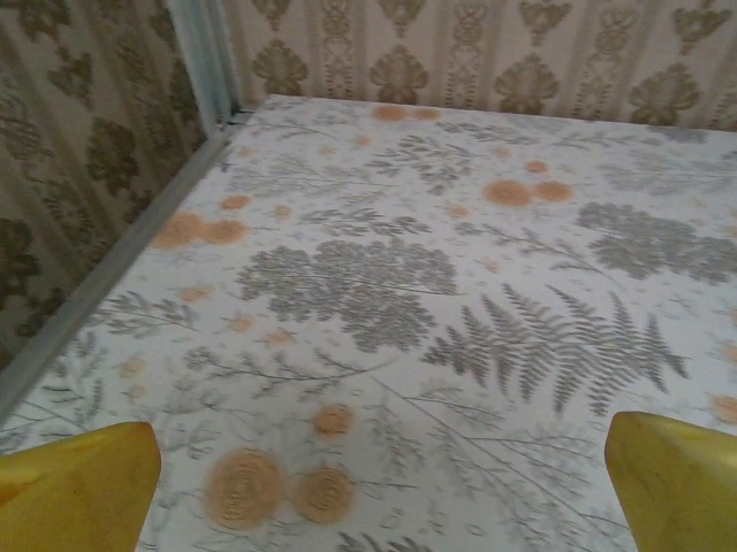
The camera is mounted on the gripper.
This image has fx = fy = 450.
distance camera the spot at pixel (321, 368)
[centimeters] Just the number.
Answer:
27.1
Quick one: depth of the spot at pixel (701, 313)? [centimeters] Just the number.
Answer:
29.7
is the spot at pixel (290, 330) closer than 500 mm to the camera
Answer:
Yes.
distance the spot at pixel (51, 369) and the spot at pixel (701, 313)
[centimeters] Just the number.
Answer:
42.0
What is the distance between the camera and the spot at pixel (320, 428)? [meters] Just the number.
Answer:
0.245
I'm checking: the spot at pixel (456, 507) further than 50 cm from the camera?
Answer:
No.
